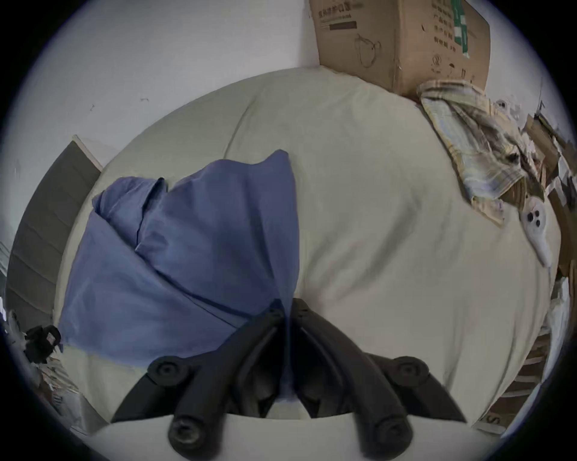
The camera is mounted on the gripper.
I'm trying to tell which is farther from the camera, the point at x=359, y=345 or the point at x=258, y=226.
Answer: point at x=258, y=226
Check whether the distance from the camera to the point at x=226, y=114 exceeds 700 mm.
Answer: no
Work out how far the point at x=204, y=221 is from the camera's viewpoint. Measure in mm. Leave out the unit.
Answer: 160
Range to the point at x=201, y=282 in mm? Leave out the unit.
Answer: 136
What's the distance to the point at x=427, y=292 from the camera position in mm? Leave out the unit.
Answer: 98
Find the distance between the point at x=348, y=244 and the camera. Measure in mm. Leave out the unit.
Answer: 131
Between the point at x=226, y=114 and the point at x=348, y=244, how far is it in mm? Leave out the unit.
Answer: 389
